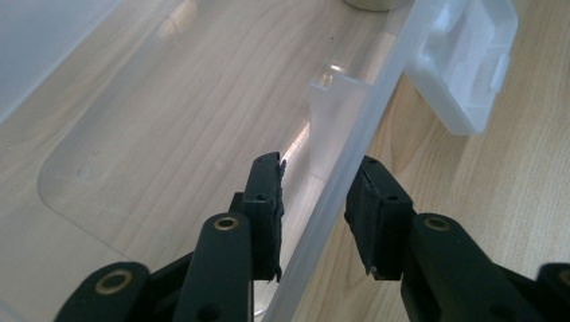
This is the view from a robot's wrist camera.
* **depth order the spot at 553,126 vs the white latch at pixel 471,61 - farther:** the spot at 553,126
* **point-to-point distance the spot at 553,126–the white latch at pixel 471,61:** 99 millimetres
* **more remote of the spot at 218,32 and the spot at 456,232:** the spot at 218,32
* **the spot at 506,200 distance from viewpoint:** 163 millimetres
